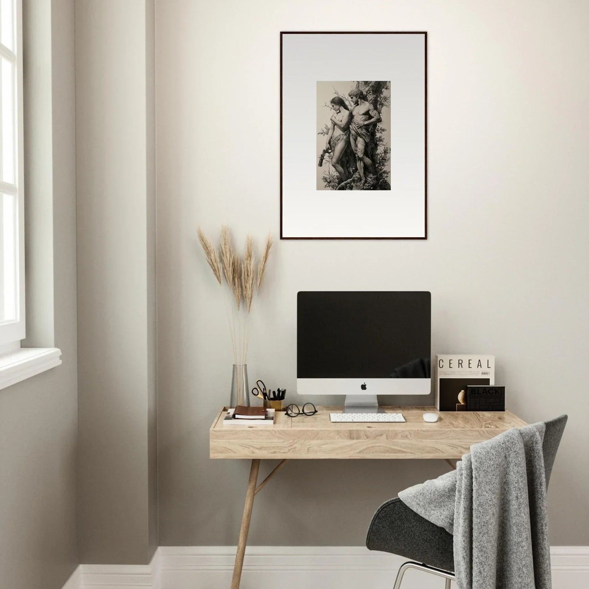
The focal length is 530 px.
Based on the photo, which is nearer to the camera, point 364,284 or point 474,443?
point 474,443

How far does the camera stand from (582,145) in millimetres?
2287

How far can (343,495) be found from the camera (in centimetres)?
233

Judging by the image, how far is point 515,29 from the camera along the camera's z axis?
227 cm

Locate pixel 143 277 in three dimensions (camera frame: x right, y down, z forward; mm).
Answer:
(-609, -70, 2135)

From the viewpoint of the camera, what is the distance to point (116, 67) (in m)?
2.11

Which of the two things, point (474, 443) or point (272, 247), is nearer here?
point (474, 443)

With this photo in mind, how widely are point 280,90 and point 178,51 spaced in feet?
1.54

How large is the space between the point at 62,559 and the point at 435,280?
1.86 meters

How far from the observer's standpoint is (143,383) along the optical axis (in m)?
2.14

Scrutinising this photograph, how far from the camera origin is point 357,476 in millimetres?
2330

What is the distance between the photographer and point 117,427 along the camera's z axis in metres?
2.14

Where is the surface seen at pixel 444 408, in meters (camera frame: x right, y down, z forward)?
(0.62, 0.47, 2.18)

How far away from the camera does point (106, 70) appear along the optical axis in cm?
211

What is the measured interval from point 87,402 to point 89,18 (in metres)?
1.53

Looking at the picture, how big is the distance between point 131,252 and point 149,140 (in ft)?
1.57

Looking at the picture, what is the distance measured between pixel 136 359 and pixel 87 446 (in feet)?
1.34

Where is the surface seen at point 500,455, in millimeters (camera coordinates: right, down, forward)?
(546, 427, 1400)

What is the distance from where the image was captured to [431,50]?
89.7 inches

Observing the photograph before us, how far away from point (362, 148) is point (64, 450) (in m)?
1.72
